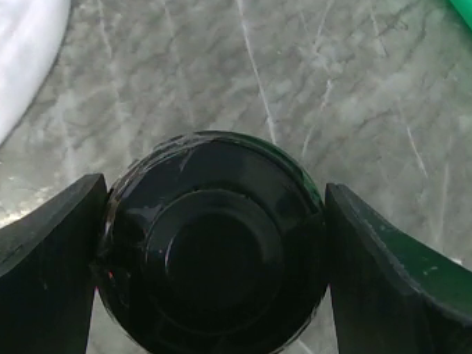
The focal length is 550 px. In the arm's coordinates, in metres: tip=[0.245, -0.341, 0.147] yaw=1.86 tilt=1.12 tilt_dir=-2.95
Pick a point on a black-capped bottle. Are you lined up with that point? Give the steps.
Black-capped bottle: pixel (213, 271)
Going straight down, the gripper lands at: (219, 193)
Error right in the picture ≈ -0.004 m
Error up in the picture ≈ -0.020 m
Picture right, in the arm's axes = (cos(yaw), sin(yaw)) = (cos(1.86), sin(1.86)) = (-0.285, 0.958)
Picture up, in the arm's axes = (-sin(yaw), cos(yaw)) = (-0.958, -0.285)
Move = error right · picture right + error up · picture up = -0.004 · (-0.285, 0.958) + (-0.020) · (-0.958, -0.285) = (0.020, 0.002) m
Target = tip + move = (0.245, -0.341) + (0.020, 0.002) = (0.265, -0.339) m
Distance to move = √(0.020² + 0.002²) = 0.02010 m
Lined up (within 0.02 m)? 0.02010 ≥ 0.02, so no
